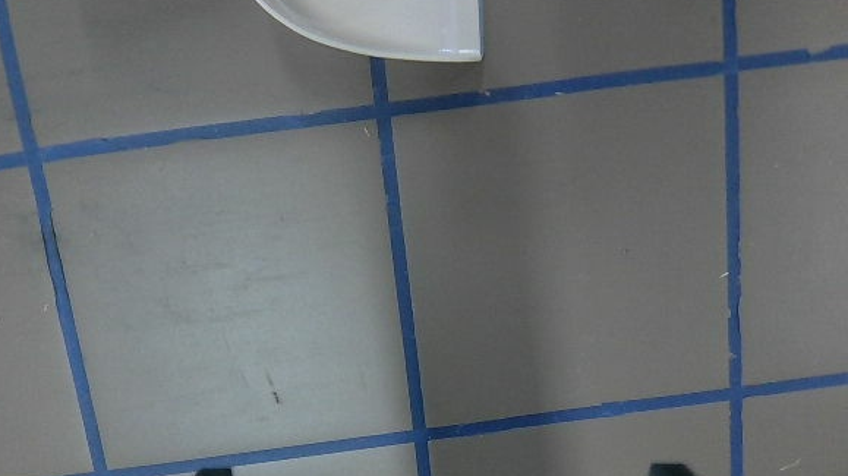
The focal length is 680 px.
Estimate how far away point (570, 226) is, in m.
0.482
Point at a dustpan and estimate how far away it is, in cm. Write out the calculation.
Position in the image: (366, 0)
Endpoints: (262, 8), (482, 8)
Apparent span = 482 − 262 = 220 px
Physical span ≈ 14.4 cm
Depth = focal length × physical span ÷ apparent span = 680 × 14.4 ÷ 220 = 44.5 cm
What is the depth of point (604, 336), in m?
0.501
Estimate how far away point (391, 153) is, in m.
0.468
